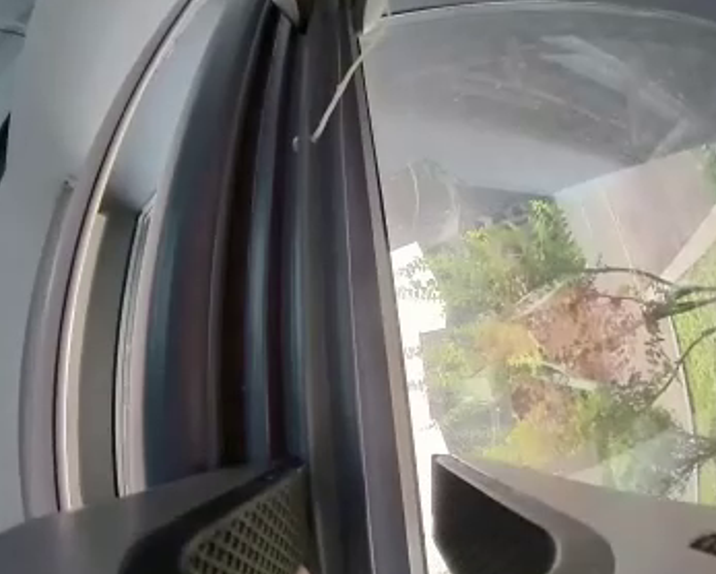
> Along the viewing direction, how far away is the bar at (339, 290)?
About 12.1 centimeters
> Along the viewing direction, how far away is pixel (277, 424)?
About 10.6 centimeters
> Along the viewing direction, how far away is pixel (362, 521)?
About 9.5 centimeters
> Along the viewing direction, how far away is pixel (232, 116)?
About 15.7 centimeters
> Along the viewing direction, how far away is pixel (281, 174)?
About 14.3 centimeters
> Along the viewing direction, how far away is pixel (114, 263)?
About 64.2 centimeters
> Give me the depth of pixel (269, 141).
About 14.8 centimeters
